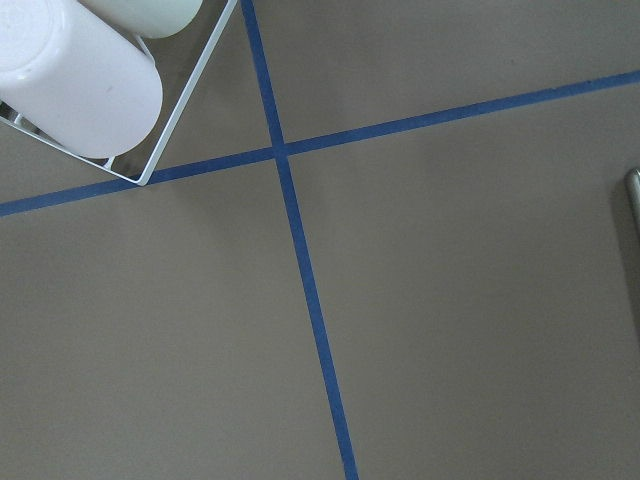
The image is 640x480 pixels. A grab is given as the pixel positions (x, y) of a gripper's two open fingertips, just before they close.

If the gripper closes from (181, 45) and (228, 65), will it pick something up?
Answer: No

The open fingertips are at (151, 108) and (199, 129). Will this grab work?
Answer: Yes

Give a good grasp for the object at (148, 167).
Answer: [[159, 115], [188, 128]]

